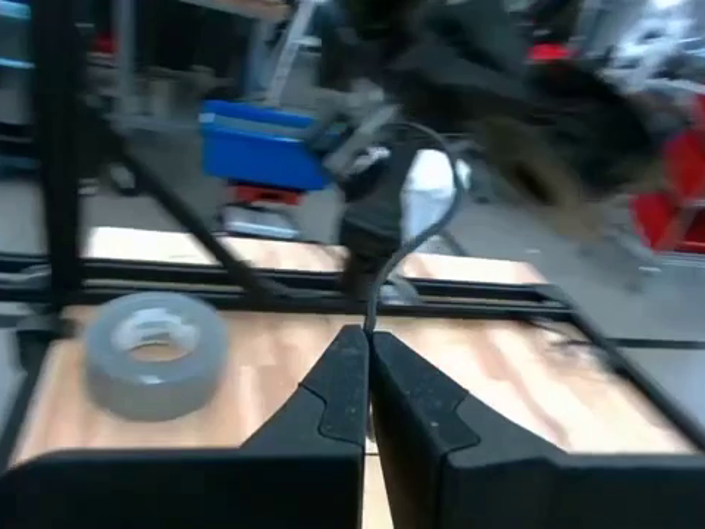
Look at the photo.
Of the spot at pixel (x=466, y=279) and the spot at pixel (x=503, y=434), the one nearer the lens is the spot at pixel (x=503, y=434).
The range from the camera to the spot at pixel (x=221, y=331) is 0.48 m.
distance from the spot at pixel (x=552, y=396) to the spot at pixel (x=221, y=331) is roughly 0.42 m
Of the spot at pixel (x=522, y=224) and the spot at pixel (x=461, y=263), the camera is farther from the spot at pixel (x=522, y=224).
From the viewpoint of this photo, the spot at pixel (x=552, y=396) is 0.61 m away.
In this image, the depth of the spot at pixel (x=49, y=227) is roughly 0.46 m.
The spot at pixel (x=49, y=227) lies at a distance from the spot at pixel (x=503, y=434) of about 0.52 m.
